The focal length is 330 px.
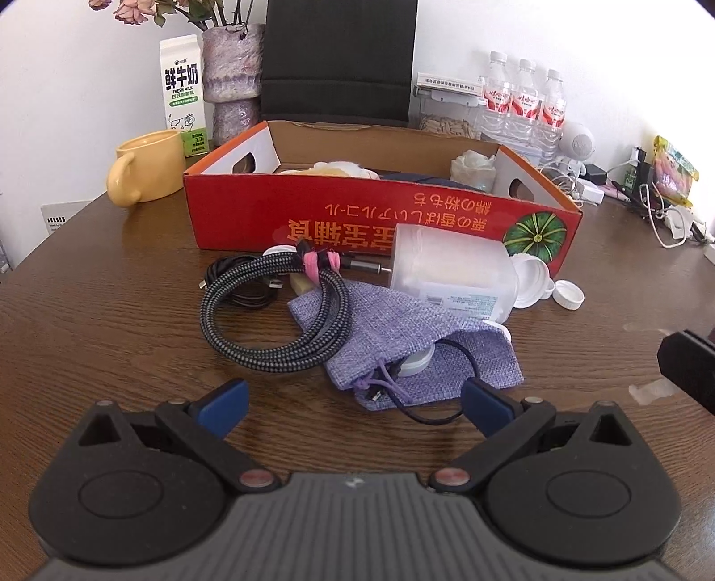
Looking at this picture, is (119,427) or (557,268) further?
(557,268)

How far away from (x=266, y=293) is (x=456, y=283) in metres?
0.125

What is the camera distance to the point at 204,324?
0.173 meters

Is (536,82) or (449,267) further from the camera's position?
(536,82)

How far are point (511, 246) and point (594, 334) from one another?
0.336ft

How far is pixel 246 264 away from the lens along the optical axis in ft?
0.680

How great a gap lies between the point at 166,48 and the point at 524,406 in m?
0.664

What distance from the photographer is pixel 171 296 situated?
22.5 centimetres

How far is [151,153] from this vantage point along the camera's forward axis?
32.6 cm

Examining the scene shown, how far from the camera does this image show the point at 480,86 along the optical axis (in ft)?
1.279

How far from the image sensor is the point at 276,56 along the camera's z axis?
1.456 feet

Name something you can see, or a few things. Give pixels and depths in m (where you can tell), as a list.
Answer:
- coiled braided cable [273,317]
- purple cloth pouch [402,349]: 0.156 m
- yellow mug [148,168]: 0.333 m
- frosted plastic jar [452,273]: 0.199 m
- red cardboard box [358,224]: 0.247 m

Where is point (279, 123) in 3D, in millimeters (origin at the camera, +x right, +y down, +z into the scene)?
(-102, -237, 400)

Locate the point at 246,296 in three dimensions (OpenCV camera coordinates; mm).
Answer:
(-73, -1, 216)

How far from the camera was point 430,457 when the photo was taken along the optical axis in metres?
0.147

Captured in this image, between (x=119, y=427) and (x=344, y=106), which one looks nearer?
(x=119, y=427)

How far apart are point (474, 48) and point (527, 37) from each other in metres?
0.122

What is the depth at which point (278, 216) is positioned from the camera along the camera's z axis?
0.808 ft
